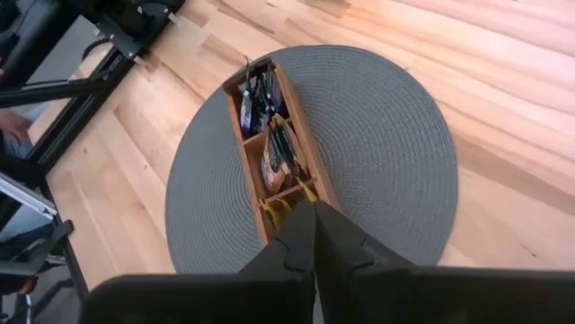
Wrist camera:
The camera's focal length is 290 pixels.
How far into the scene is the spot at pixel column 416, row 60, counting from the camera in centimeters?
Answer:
33.6 cm
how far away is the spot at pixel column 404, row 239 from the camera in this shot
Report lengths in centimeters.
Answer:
27.9 cm
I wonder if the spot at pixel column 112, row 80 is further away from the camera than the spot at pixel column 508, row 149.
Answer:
yes
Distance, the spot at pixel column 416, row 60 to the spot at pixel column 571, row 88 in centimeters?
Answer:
14.1 cm
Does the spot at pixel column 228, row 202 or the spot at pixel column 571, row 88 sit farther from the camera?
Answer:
the spot at pixel column 228, row 202
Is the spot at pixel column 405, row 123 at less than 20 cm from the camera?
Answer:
no
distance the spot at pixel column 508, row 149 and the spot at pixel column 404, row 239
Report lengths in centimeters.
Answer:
12.8 cm
